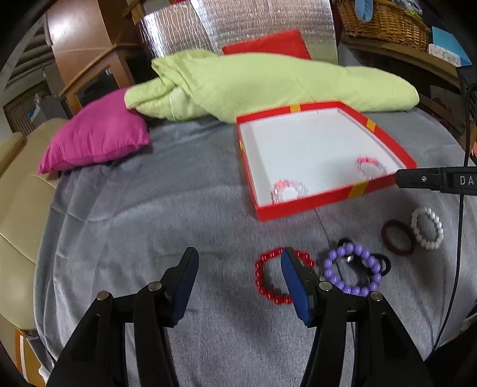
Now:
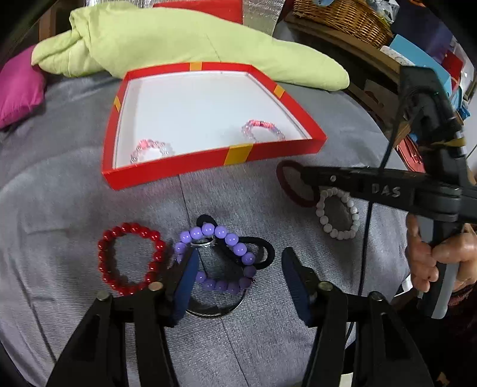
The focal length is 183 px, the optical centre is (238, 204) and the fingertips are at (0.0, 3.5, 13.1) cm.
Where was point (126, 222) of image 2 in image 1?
[280, 247]
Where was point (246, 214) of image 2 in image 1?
[369, 236]
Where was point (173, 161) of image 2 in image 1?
[312, 198]
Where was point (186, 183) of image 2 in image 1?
[322, 215]
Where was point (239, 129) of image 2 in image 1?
[352, 167]
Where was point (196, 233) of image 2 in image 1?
[340, 251]
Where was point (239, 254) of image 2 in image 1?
[369, 265]
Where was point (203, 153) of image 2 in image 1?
[334, 191]
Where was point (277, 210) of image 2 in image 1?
[388, 231]
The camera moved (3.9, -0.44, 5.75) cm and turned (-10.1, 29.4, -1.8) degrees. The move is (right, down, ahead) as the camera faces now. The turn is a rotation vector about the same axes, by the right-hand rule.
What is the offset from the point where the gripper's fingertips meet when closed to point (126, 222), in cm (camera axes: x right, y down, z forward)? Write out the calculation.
In image 1: (280, 247)
Lens distortion: too large to triangulate
Depth by eye ≈ 13.2 cm
Right of the camera ≈ -9.3 cm
Down from the camera ≈ 1.6 cm
From the fingertips = (right, down, depth) - fingertips = (-9.3, 1.6, 13.2) - (0.0, 3.5, 13.1) = (-9.3, -1.9, 0.1) cm
Between the fingers? no
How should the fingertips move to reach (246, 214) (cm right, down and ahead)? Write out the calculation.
In image 1: (369, 236)
Lens distortion: too large to triangulate
Depth by eye ≈ 16.7 cm
Right of the camera = (x - centre x) × depth / focal length = (246 - 238) × 16.7 / 183 = 0.7 cm
Down from the camera = (y - centre y) × depth / focal length = (214 - 204) × 16.7 / 183 = 0.9 cm
From the fingertips = (right, down, depth) - fingertips = (0.7, 0.9, 16.7) - (0.0, 3.5, 13.1) = (0.7, -2.6, 3.6) cm
Between the fingers? no
